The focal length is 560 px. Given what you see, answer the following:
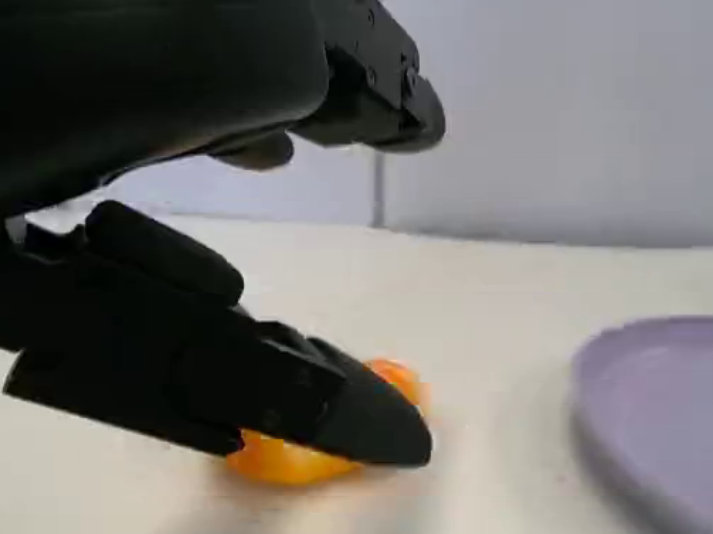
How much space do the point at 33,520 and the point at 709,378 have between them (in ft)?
1.139

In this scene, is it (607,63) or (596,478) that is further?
(607,63)

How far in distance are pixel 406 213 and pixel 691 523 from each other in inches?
15.21

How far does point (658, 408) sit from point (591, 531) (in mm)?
94

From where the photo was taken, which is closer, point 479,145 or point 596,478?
point 596,478

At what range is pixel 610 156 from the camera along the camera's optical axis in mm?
510

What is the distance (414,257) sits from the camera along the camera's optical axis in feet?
1.689

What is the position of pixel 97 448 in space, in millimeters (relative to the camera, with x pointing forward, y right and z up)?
(272, -128, -90)

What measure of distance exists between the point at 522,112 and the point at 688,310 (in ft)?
0.704

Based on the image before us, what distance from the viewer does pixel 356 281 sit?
465 millimetres

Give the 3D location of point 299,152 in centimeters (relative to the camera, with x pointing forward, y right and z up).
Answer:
(56.2, -5.8, 11.7)

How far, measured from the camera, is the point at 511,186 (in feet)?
1.768

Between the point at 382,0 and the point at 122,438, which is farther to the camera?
the point at 382,0

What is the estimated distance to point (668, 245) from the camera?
0.542 metres

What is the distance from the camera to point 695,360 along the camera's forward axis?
328 mm

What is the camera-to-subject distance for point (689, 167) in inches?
19.82

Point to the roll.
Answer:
(302,451)

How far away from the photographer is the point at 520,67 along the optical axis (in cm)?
48.7
